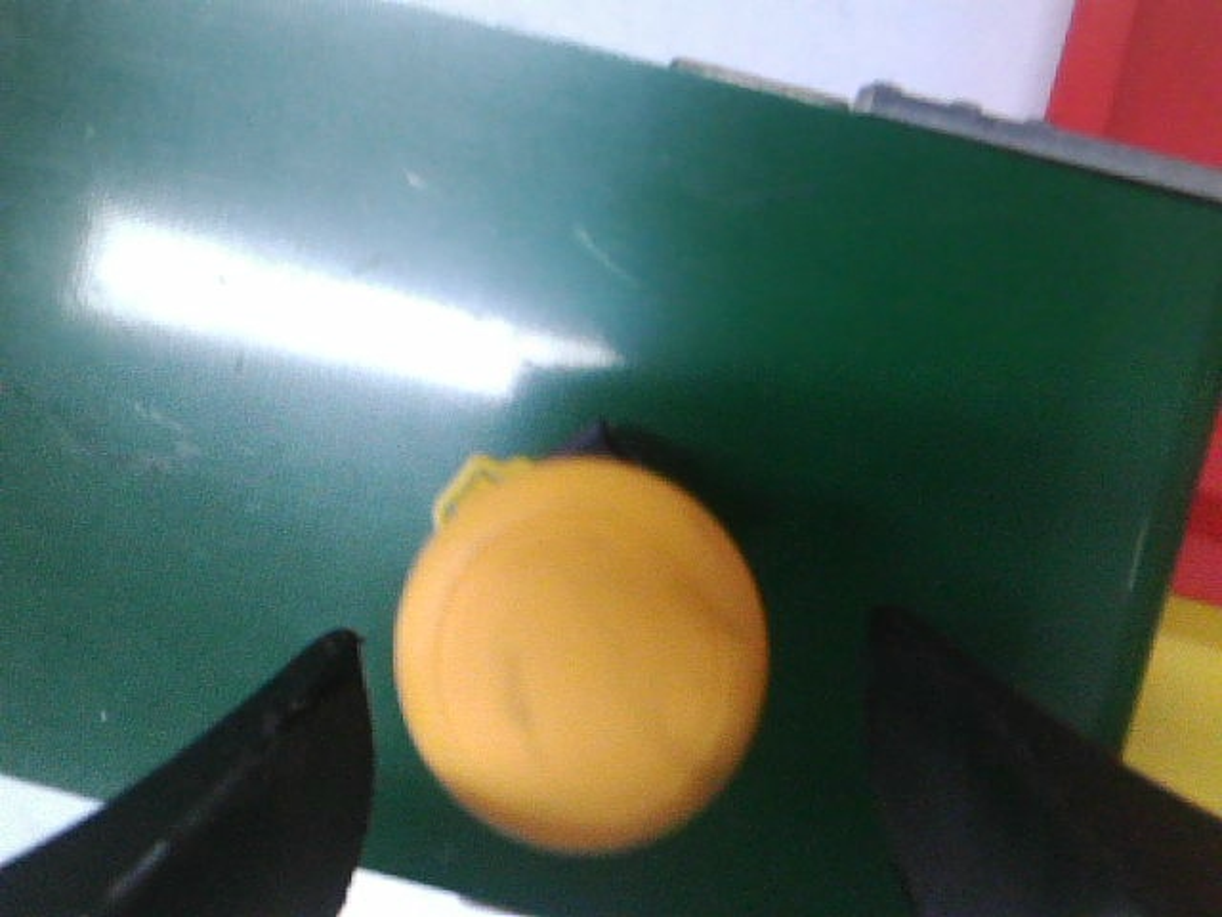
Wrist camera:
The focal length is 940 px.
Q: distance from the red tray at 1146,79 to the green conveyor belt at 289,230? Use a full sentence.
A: The red tray at 1146,79 and the green conveyor belt at 289,230 are 20.2 centimeters apart.
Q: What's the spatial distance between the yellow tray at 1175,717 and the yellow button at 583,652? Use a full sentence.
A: Measured in 3D, the distance from the yellow tray at 1175,717 to the yellow button at 583,652 is 20.5 centimeters.
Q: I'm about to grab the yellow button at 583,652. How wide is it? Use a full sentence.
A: The physical width of the yellow button at 583,652 comes out to 4.1 centimeters.
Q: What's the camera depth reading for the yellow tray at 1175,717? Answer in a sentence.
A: The distance between the camera and the yellow tray at 1175,717 comes out to 23.4 centimeters.
